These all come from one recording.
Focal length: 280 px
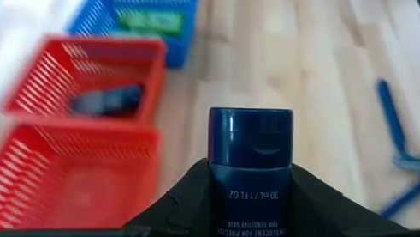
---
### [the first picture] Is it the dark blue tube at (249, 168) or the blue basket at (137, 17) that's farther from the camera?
It would be the blue basket.

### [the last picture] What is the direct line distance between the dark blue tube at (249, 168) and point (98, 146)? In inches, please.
Straight line: 9.7 inches.

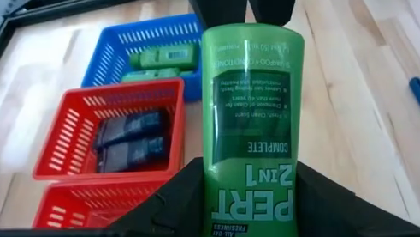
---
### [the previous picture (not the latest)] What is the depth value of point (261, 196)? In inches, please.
Point (261, 196) sits about 3.2 inches away.

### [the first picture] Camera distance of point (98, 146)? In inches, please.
11.5 inches or so.

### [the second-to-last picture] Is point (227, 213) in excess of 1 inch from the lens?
yes

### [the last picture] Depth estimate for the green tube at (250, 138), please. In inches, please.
The depth is 3.3 inches.

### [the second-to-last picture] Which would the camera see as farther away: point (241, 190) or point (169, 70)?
Point (169, 70), by depth.

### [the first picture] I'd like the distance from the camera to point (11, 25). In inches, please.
Somewhere near 17.7 inches.

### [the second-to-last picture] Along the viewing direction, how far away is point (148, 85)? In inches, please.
Roughly 11.1 inches from the viewpoint.

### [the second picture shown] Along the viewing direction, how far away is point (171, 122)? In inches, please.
Estimated at 13.5 inches.

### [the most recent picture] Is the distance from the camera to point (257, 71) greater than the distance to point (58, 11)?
no

